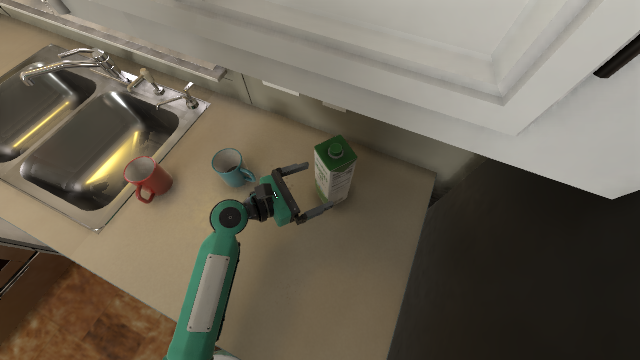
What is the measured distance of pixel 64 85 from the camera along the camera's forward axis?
1.03 metres

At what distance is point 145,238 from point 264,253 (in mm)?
321

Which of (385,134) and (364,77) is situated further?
(385,134)

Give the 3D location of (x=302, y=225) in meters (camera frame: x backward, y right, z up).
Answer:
(-0.661, -0.047, -0.123)

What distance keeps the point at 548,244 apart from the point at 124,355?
184.1 centimetres

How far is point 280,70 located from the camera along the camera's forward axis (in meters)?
0.23

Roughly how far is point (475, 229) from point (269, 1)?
0.46m

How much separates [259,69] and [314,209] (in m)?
0.35

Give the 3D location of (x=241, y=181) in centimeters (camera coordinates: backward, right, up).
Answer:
(-68.9, -22.2, -0.4)

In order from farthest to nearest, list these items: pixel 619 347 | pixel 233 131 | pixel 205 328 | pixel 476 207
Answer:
pixel 233 131 → pixel 476 207 → pixel 205 328 → pixel 619 347

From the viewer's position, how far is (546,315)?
235 millimetres

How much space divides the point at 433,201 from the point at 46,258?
1.94 metres

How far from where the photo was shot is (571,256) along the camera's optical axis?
23.4 centimetres

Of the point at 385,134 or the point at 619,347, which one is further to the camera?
the point at 385,134

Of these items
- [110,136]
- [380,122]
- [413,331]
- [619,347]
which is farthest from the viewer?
[110,136]

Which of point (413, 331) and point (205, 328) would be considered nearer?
point (205, 328)

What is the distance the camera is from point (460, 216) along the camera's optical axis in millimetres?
514

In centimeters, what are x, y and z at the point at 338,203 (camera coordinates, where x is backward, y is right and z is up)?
(-68.9, 5.2, -6.6)

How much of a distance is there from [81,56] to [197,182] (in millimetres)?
799

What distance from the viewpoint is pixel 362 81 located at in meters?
0.18

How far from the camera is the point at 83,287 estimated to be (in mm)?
1427

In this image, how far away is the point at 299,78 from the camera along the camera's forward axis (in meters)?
0.23

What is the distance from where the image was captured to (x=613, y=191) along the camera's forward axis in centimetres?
18.8
